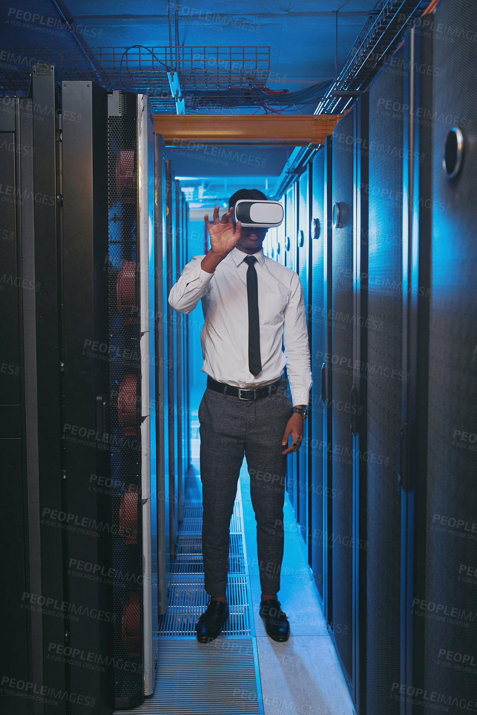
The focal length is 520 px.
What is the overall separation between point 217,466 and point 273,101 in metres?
2.54

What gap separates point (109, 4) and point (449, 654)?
145 inches

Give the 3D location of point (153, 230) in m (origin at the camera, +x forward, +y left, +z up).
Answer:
(2.04, 0.33, 0.50)

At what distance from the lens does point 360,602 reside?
5.94 ft

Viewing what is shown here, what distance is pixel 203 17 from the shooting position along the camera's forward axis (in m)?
3.35

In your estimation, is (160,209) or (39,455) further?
(160,209)

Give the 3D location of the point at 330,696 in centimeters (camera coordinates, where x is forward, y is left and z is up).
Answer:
(200, -35, -130)

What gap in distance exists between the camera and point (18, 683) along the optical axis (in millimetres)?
1809

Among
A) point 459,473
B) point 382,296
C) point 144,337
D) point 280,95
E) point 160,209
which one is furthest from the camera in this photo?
point 280,95

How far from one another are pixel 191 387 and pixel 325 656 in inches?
243

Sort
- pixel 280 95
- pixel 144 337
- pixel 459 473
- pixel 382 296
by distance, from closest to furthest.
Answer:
pixel 459 473 → pixel 382 296 → pixel 144 337 → pixel 280 95

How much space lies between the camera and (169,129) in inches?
107

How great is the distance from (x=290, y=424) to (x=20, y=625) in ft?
4.23

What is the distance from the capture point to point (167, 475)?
3.03 m

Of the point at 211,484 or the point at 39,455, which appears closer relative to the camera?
the point at 39,455

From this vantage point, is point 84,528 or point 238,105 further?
point 238,105

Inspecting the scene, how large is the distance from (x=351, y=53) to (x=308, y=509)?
235 centimetres

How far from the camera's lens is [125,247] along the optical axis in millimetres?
1887

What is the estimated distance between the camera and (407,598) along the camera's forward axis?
4.35 ft

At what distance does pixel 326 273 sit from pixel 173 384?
48.5 inches

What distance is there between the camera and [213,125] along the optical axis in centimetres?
272

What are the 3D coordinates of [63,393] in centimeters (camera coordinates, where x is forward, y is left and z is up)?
(180, 60, -12)

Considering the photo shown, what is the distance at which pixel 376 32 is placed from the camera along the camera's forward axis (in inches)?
80.2
